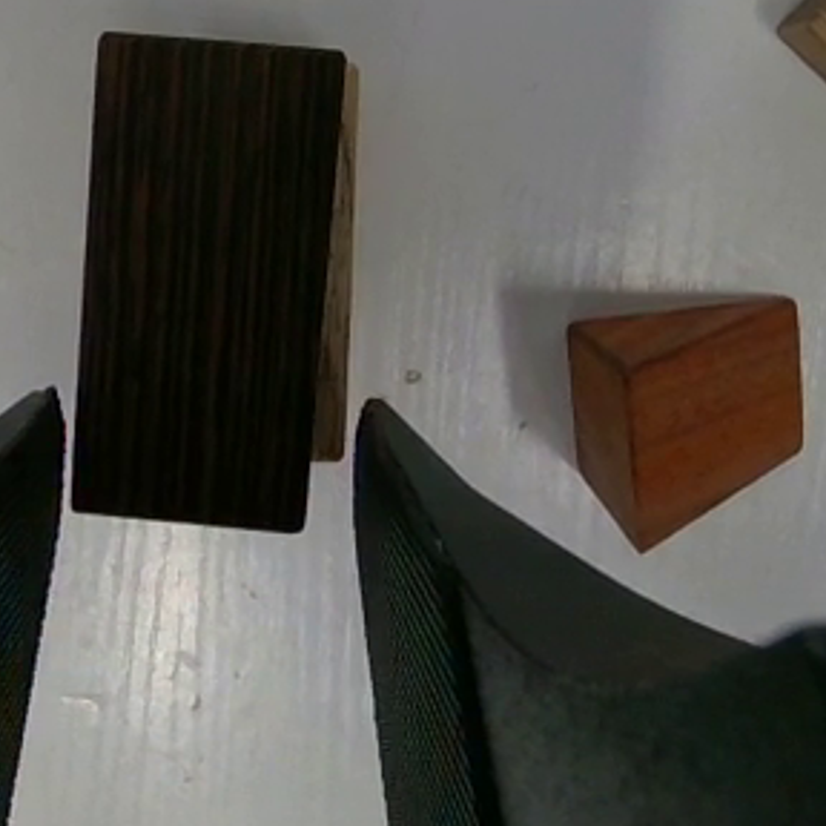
Carrying the reddish-brown wooden block at pixel (684, 394) to the dark block at pixel (210, 207) means a horizontal move to the left in the frame.
The vertical direction in the picture that takes the reddish-brown wooden block at pixel (684, 394) to the dark block at pixel (210, 207) is up.
